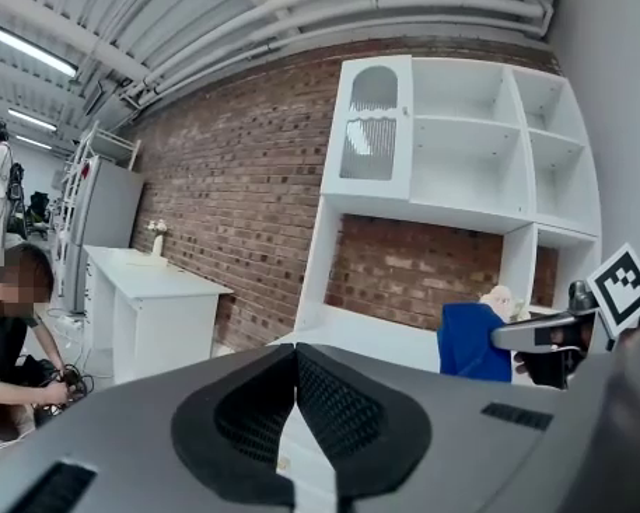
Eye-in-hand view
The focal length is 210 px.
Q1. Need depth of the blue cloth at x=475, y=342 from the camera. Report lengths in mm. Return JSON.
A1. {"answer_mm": 240}

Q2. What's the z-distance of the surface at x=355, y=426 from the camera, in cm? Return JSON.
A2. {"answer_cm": 7}

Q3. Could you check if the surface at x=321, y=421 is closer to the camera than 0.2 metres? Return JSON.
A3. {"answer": true}

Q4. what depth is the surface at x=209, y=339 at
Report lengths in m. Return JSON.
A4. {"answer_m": 1.09}

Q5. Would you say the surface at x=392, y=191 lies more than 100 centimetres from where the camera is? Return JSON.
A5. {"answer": false}

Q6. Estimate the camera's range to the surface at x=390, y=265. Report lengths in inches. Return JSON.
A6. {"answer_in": 37}

